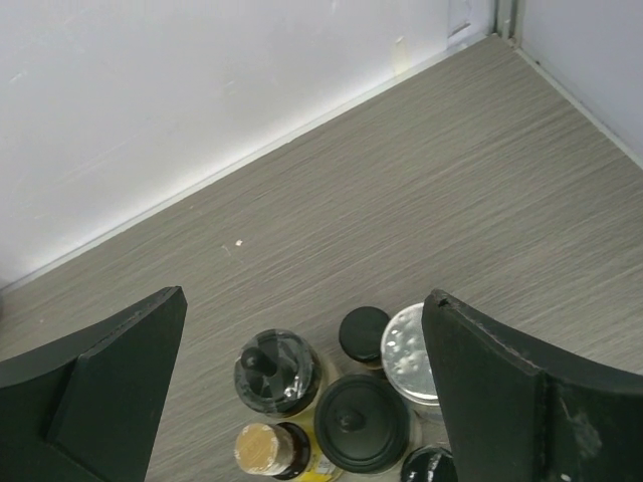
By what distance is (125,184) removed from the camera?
0.550 metres

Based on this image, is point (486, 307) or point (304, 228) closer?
point (486, 307)

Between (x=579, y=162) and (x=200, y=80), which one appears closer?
(x=579, y=162)

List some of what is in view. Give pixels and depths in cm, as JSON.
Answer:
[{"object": "clustered bottles", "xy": [360, 422], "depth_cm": 27.8}]

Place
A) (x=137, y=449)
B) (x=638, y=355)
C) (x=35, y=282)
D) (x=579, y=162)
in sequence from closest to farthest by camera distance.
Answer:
1. (x=137, y=449)
2. (x=638, y=355)
3. (x=579, y=162)
4. (x=35, y=282)

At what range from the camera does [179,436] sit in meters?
0.425

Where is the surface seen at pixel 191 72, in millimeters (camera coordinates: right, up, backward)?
(-141, 182, -467)

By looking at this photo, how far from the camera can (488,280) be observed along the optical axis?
0.409 m

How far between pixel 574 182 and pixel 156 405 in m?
0.436

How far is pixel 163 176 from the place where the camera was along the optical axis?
0.562 metres

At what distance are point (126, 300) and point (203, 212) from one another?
14.3cm

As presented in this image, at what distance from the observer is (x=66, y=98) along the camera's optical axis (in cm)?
44.0

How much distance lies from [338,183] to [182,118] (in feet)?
0.651

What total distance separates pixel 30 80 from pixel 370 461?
45.4 cm

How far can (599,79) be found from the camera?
0.458 metres

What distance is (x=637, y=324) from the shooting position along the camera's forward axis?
1.176ft

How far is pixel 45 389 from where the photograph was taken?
0.233 feet

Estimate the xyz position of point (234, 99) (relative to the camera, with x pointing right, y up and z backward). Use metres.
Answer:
(-0.103, 0.167, -0.513)
